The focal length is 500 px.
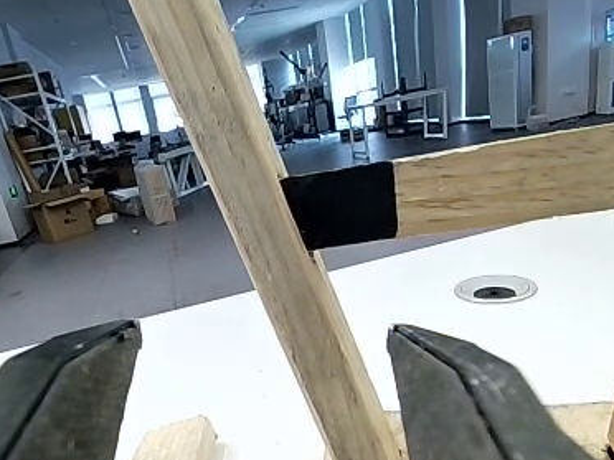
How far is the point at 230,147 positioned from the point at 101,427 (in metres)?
0.095

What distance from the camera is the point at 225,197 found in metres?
0.152

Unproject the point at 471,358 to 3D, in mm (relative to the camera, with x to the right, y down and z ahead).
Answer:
(23, 18, 70)

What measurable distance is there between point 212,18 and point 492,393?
12.8 cm

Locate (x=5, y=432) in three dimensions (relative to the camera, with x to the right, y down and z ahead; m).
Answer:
(-0.035, 0.024, 0.054)

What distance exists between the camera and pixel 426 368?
3.15 inches

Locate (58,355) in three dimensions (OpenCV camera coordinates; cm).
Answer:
(-3.7, 1.8, 7.0)

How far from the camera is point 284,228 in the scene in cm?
15.2

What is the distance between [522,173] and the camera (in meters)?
0.150

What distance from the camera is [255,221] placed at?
152 mm

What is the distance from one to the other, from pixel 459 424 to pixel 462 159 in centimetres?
9.7

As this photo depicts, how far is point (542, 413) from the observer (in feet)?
0.210

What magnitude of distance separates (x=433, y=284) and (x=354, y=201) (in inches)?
13.22

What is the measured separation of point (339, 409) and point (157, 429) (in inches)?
5.02

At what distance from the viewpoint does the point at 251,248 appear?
6.04 inches

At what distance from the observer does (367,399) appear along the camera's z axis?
16.8 centimetres

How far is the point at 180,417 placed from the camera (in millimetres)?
296
